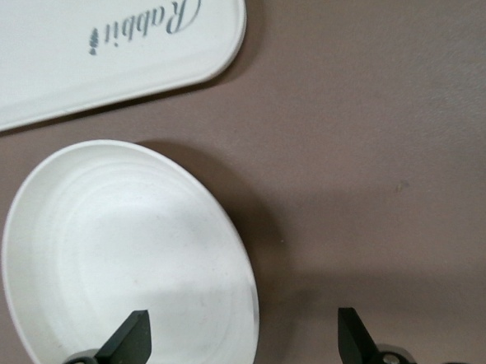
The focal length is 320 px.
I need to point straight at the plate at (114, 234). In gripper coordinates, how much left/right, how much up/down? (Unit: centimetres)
It's 9 cm to the left and 3 cm up.
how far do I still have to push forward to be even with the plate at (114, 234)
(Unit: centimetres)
6 cm in the pointing direction.
